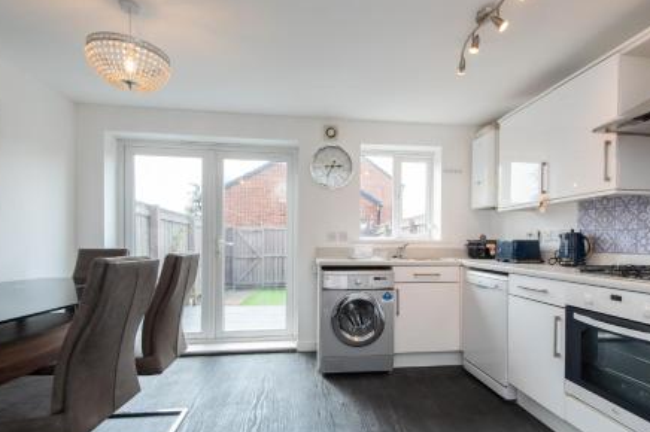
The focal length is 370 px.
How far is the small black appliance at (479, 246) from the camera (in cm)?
349.4
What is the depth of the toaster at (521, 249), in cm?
292.0
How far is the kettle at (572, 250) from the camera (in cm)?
247.9
